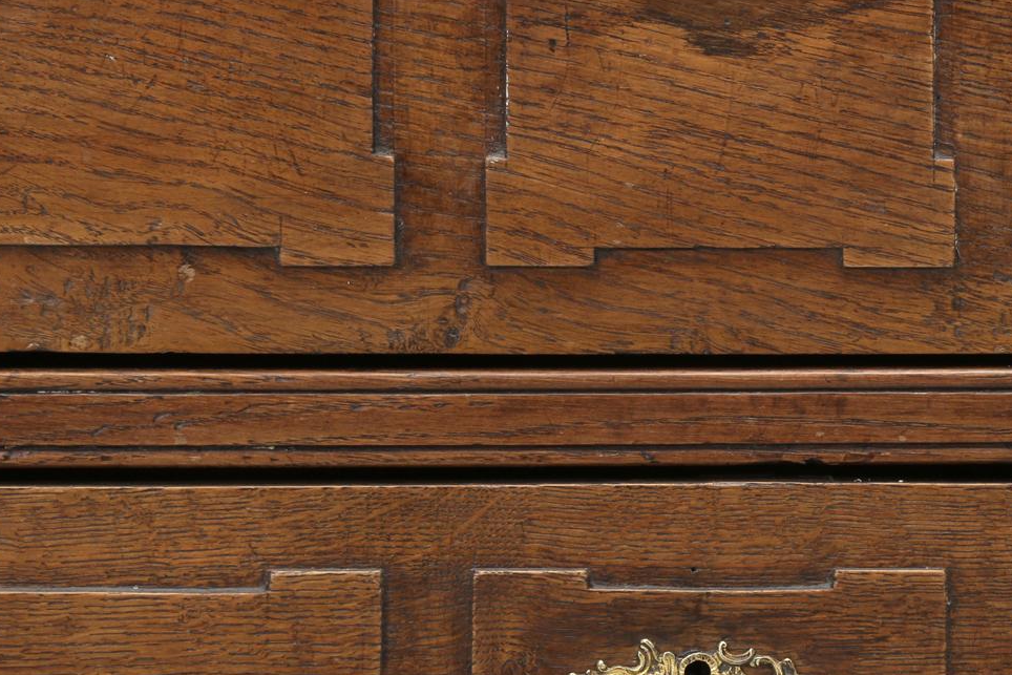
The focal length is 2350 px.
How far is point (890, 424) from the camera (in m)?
0.870
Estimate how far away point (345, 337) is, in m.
0.870
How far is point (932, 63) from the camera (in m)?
0.855
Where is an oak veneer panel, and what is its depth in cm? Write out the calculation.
Pixel: (720, 51)
Endpoints: (508, 35), (931, 65)
Size in pixels = √((931 - 508)² + (65 - 35)²) = 424 px
True size ≈ 15.5 cm
Distance = focal length × true size / size in pixels = 2350 × 15.5 / 424 = 85.9 cm
